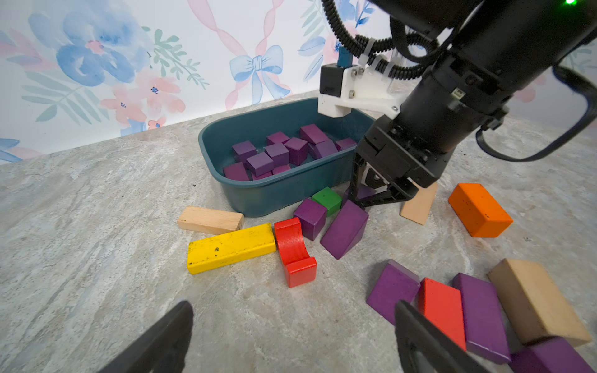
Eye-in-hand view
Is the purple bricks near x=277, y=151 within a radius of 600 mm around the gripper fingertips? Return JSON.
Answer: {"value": true}
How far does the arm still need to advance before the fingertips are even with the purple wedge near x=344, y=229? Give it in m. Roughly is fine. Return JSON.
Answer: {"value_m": 0.12}
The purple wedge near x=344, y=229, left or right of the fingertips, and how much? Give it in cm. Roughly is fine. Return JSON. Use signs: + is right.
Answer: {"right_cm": 5}
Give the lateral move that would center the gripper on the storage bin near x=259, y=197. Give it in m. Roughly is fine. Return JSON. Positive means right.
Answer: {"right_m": -0.04}
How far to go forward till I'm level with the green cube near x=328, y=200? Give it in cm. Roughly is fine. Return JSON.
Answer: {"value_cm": 17}
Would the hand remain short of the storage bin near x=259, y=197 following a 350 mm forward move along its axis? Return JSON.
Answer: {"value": false}
